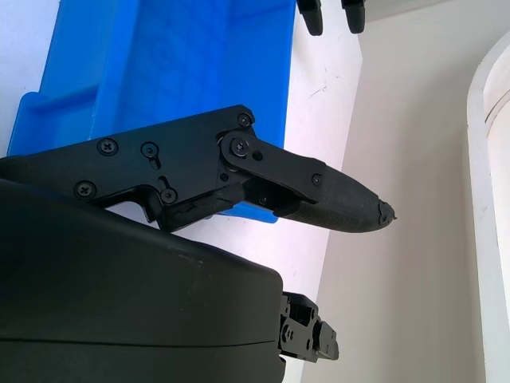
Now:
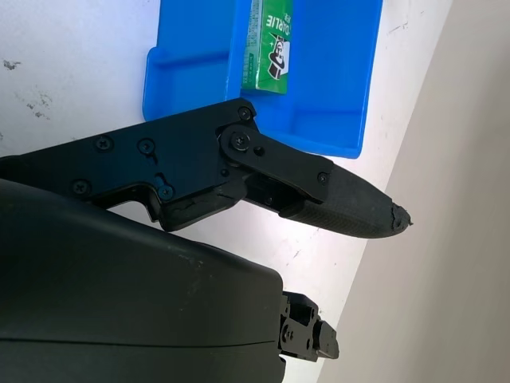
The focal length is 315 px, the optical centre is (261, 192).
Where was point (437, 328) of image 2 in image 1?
[393, 372]
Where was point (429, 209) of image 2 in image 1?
[368, 254]
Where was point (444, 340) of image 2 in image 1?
out of view
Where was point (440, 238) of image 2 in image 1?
[382, 281]
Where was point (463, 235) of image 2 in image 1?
[401, 275]
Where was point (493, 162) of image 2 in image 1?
[414, 205]
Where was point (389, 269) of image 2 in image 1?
[340, 318]
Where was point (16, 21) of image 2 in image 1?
out of view
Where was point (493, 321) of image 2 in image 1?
[440, 355]
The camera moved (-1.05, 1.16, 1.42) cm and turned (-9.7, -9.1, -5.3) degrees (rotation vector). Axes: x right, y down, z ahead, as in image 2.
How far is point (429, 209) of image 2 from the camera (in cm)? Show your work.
In image 1: (368, 254)
Lens distortion: small
Corrected for the turn = (368, 254) rotated by (9.7, 9.1, 5.3) degrees = (420, 215)
Parallax in x = 420 − 429 = -9 px, too small to triangulate
Depth ≈ 55.0 cm
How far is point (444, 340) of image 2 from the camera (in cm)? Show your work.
In image 1: out of view, so can't triangulate
Depth ≈ 50.2 cm
